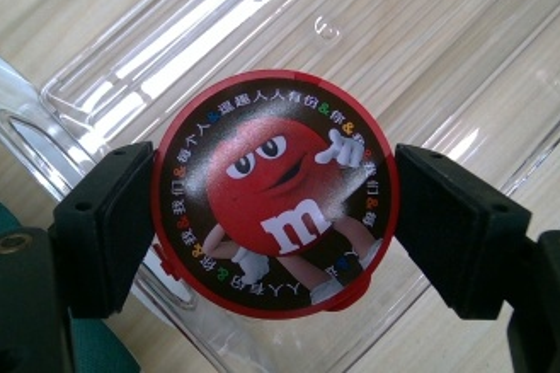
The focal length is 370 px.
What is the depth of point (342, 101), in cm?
8.2
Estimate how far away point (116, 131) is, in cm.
18.0
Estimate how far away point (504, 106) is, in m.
0.191
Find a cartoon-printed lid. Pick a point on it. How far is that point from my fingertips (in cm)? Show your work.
Where the fingertips would meet: pixel (281, 175), depth ≈ 11.2 cm
Cartoon-printed lid: pixel (274, 186), depth ≈ 8.0 cm
Forward = object depth − fingertip depth = 8.0 − 11.2 = -3.2 cm
Right of the fingertips ≈ -0.4 cm
Down from the fingertips ≈ 0.2 cm
Distance = √(forward² + right² + down²) = √((-3.2)² + (-0.4)² + 0.2²) = 3.2 cm
